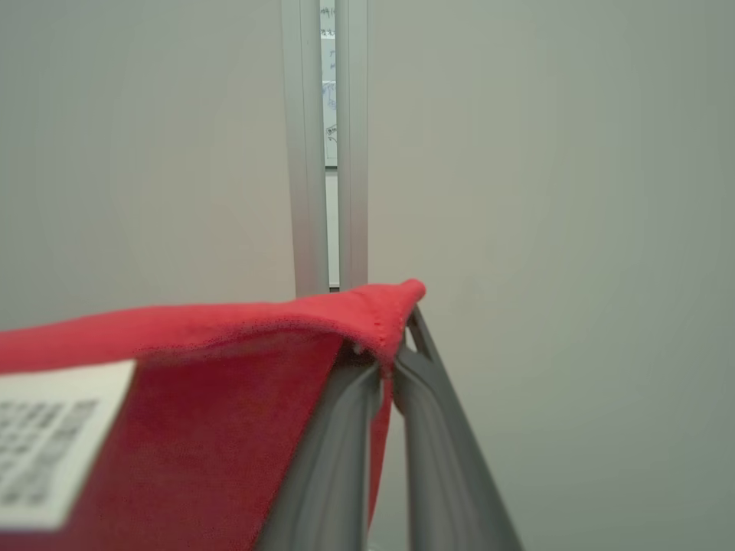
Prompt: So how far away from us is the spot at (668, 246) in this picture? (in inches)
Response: 16.5 inches

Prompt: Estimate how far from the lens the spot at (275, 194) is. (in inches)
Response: 16.5 inches

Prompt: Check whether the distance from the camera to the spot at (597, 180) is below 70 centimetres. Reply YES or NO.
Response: YES

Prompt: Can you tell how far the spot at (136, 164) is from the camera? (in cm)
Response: 41.3 centimetres

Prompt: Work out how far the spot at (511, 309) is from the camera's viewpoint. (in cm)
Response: 44.0 centimetres

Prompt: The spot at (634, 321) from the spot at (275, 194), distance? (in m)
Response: 0.442 metres

